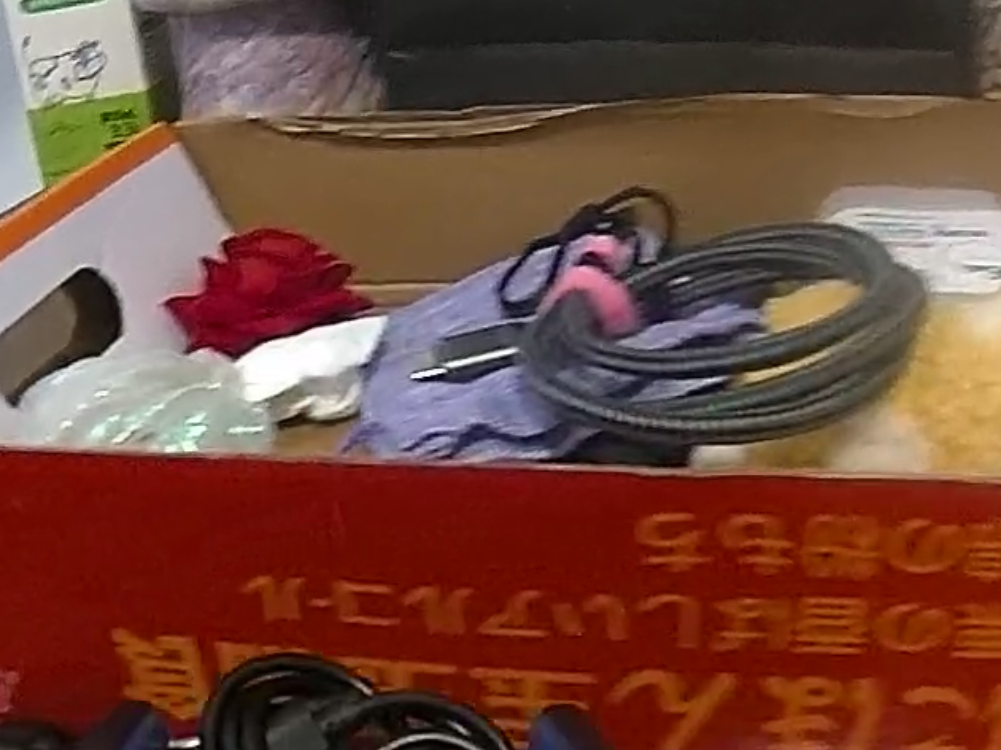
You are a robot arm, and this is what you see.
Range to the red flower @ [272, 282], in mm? Approximately 350 mm.
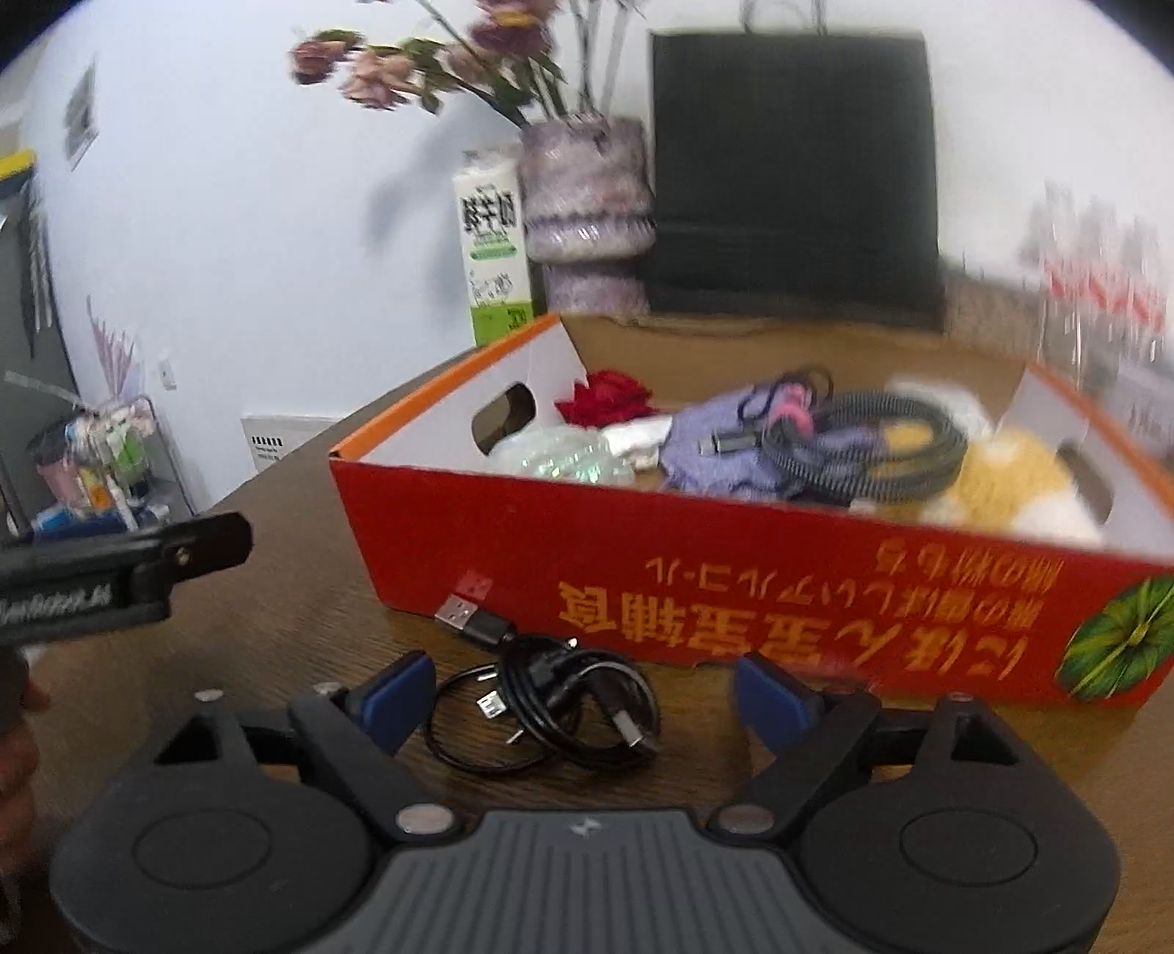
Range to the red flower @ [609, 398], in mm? Approximately 307 mm.
